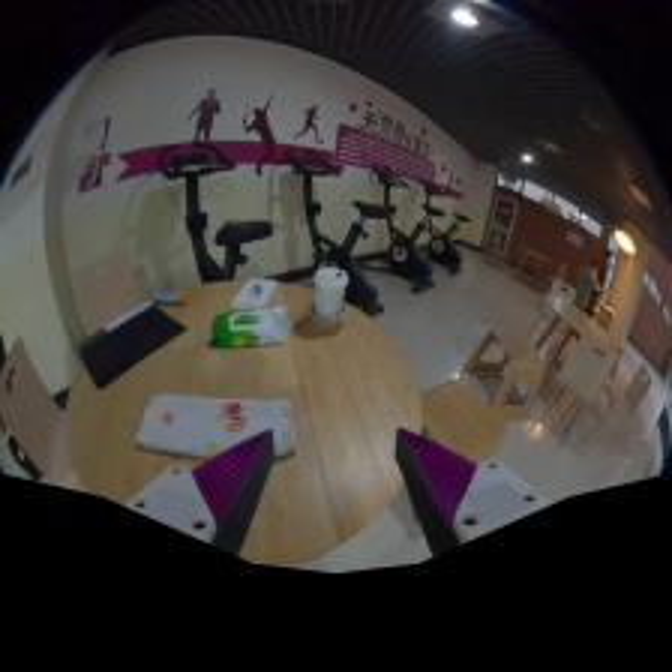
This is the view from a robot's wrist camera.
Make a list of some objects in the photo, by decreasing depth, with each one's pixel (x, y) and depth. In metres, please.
1. black exercise bike: [442, 250], 4.206 m
2. black exercise bike: [403, 259], 3.365 m
3. black exercise bike: [361, 292], 2.176 m
4. wooden chair: [520, 364], 1.303 m
5. black exercise bike: [208, 160], 1.281 m
6. wooden chair: [460, 421], 0.920 m
7. white box: [256, 292], 0.808 m
8. white cup: [331, 283], 0.656 m
9. green wet wipes pack: [238, 328], 0.616 m
10. white folded towel: [202, 427], 0.401 m

